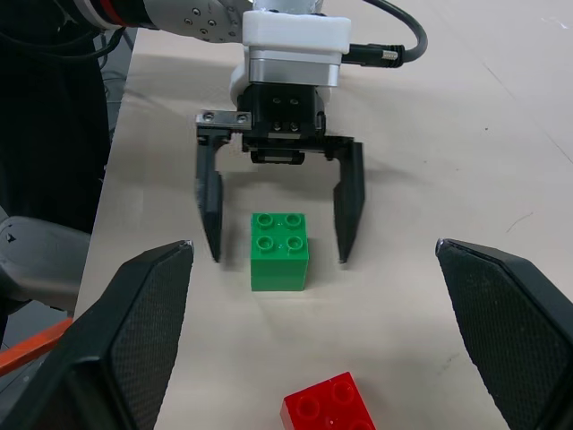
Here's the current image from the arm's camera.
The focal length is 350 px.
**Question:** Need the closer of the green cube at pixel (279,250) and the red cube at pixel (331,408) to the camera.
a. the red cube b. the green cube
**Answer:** a. the red cube

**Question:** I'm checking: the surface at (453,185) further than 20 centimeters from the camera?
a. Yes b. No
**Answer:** a. Yes

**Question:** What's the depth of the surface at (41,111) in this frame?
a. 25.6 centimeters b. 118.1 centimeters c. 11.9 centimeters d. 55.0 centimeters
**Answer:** d. 55.0 centimeters

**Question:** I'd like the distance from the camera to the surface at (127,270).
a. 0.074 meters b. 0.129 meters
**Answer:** a. 0.074 meters

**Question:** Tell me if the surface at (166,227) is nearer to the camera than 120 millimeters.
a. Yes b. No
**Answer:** b. No

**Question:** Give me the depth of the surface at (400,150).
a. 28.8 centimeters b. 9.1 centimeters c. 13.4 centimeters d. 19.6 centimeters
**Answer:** a. 28.8 centimeters

